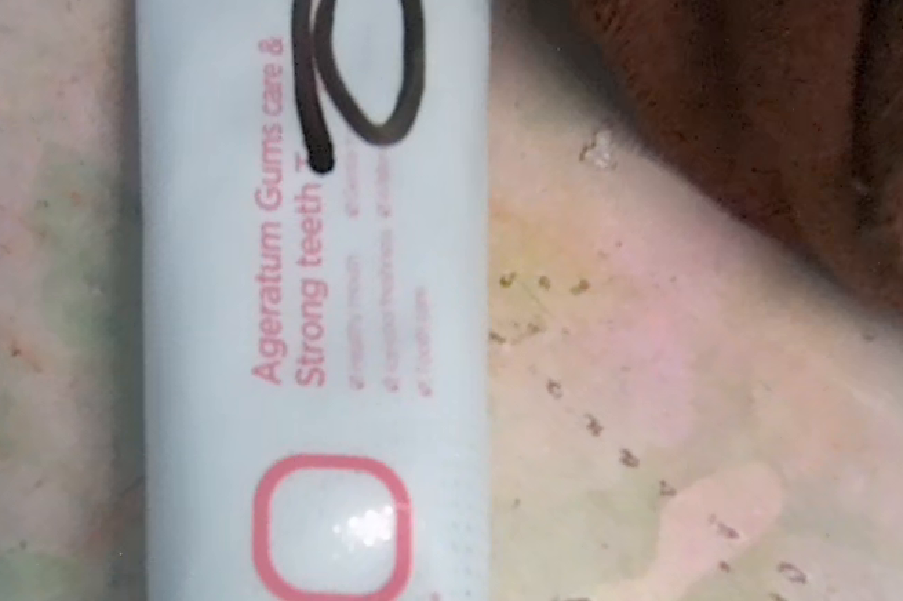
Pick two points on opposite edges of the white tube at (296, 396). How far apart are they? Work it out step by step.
True span ≈ 3.6 cm
Edge pixels: (146, 396), (485, 396)
Apparent span = 485 − 146 = 339 px
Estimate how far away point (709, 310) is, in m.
0.117
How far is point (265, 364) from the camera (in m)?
0.096
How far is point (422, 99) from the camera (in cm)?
10.8
